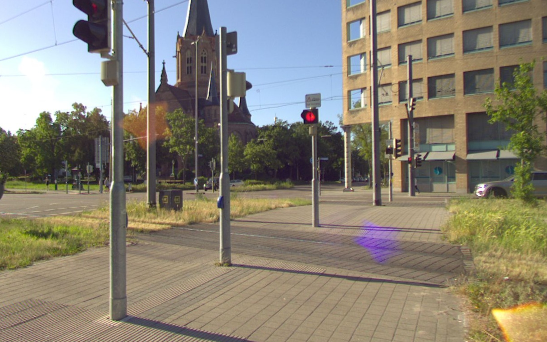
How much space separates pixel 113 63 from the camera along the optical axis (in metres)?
4.08

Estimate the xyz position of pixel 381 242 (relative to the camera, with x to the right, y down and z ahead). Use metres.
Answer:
(2.09, 1.37, 9.41)

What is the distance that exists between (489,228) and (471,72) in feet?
116

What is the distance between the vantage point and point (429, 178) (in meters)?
43.8

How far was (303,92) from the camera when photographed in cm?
1177

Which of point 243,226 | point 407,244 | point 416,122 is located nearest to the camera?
point 407,244

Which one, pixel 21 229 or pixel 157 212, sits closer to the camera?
pixel 21 229

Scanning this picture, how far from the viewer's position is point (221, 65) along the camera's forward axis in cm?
682

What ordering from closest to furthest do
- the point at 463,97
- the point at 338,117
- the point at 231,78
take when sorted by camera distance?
the point at 231,78
the point at 463,97
the point at 338,117

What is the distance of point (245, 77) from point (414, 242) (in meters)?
4.78

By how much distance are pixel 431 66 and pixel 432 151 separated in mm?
7470

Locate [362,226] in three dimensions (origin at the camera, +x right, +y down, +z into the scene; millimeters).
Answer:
(2197, 1366, 11953)

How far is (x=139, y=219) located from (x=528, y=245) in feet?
31.6

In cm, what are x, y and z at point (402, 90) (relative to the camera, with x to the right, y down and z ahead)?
(1196, -745, 4483)

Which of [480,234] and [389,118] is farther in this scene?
[389,118]

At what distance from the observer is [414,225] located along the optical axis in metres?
12.4

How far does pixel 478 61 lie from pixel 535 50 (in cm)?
388

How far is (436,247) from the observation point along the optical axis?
8910mm

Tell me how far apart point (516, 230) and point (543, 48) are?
35231mm

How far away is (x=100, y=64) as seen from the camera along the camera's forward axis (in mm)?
4090

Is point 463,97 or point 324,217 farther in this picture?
point 463,97

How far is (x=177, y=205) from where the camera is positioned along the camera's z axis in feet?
45.8

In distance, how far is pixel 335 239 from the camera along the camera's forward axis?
9.94 m
